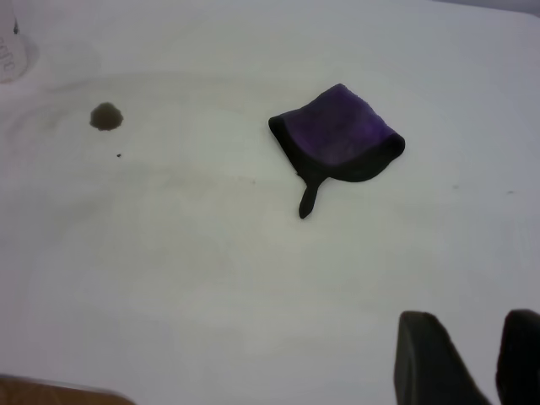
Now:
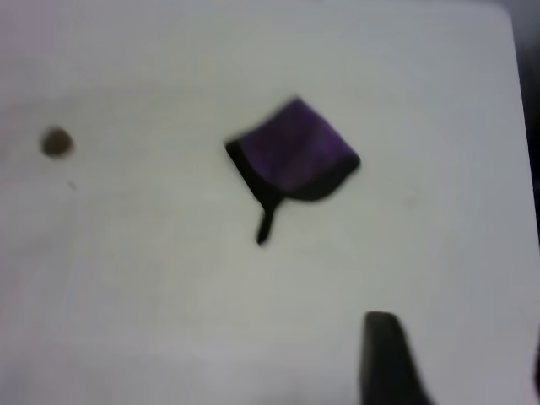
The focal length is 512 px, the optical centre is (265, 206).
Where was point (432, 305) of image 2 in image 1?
[484, 284]
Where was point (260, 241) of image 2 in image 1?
[302, 215]
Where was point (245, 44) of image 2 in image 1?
[289, 42]
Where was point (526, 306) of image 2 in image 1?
out of view
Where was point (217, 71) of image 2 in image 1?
[262, 63]
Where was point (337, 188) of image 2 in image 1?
[380, 168]
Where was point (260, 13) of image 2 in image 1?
[304, 18]
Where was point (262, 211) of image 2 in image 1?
[305, 187]
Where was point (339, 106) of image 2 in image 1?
[382, 97]
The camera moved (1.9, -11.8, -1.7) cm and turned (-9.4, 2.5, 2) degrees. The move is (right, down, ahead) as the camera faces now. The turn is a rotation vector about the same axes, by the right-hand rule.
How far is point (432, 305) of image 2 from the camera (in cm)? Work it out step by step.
Same point in image 1: (484, 284)
Lens distortion: small
With the camera's turn undone = (484, 284) rotated by (9.4, -2.5, -2) degrees = (457, 192)
Shift in y = 192 - 305 = -113 px
Pixels from centre = 192 - 206 = -14 px
Depth = (focal length * move down - pixels from centre * move ahead) / shift = (512 * (-11.8) - (-14) * (-1.7)) / (-113) = (-6041.6 - 23.8) / (-113) = -6065.4 / (-113) = 53.7 cm
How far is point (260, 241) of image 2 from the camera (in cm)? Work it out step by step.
Same point in image 1: (302, 215)
Lens distortion: small
With the camera's turn undone = (302, 215) rotated by (9.4, -2.5, -2) degrees = (279, 130)
Shift in y = 130 - 241 = -111 px
Pixels from centre = 130 - 206 = -76 px
Depth = (focal length * move down - pixels from centre * move ahead) / shift = (512 * (-11.8) - (-76) * (-1.7)) / (-111) = (-6041.6 - 129.2) / (-111) = -6170.8 / (-111) = 55.6 cm
